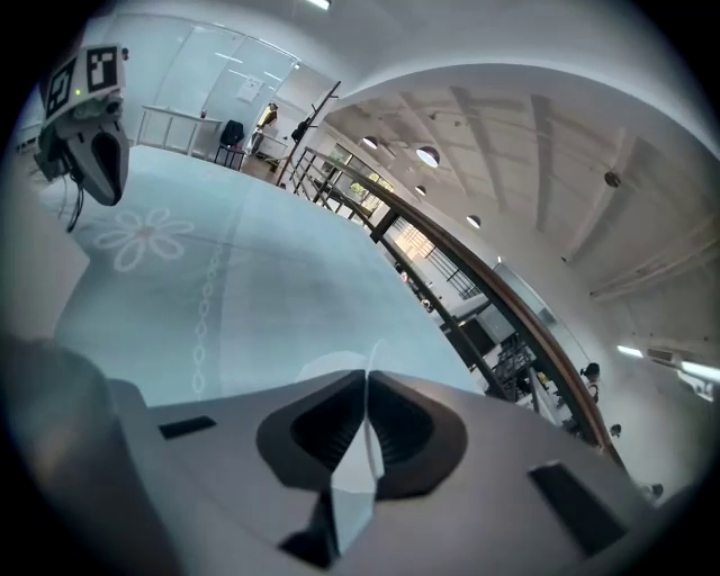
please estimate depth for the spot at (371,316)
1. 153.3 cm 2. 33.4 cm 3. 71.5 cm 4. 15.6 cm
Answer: 2
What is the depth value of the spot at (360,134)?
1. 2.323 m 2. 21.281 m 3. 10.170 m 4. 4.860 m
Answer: 4
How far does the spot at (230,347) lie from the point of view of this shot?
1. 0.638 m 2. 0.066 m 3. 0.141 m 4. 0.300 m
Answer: 3
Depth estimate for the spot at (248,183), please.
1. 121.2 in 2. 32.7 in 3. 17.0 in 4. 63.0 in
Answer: 3
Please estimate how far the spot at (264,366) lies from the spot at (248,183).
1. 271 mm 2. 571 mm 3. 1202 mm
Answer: 2
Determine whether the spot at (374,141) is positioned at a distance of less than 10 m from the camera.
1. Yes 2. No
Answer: 1
